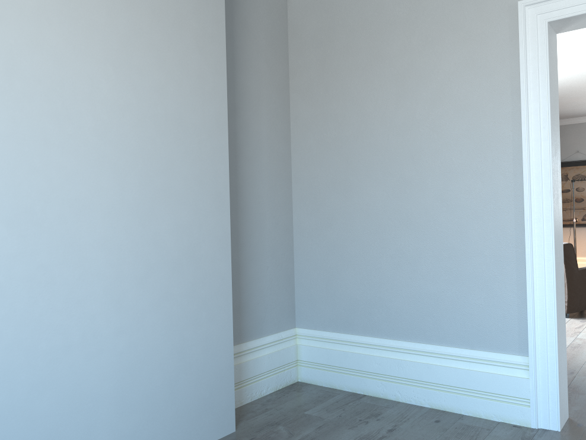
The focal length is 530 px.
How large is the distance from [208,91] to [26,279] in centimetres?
127

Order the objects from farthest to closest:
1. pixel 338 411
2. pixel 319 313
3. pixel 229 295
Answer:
pixel 319 313
pixel 338 411
pixel 229 295

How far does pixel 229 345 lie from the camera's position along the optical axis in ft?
9.01

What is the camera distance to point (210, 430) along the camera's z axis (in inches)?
103

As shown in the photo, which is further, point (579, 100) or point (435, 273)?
point (579, 100)

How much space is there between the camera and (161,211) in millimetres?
2409

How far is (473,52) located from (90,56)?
199cm

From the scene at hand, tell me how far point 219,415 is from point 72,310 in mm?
1020

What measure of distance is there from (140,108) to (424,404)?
7.36ft

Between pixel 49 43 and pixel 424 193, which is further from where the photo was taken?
pixel 424 193

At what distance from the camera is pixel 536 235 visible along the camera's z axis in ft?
8.85

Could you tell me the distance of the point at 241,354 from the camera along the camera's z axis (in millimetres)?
3178

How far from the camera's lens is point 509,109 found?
279 centimetres

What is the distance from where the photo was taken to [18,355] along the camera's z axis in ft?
6.20

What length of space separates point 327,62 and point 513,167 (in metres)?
1.40

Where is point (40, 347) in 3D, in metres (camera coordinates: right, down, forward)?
(-0.94, 0.47, 1.95)

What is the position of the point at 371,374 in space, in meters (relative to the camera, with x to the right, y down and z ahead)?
(0.49, 0.96, 3.27)

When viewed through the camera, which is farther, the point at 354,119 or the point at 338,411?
the point at 354,119

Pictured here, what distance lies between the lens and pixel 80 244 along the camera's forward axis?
2090mm

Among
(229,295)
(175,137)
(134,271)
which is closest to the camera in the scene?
(134,271)

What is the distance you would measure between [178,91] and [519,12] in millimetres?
1789

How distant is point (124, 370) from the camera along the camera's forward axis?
224 centimetres

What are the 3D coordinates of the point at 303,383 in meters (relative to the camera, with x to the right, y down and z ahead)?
(0.07, 1.10, 3.55)
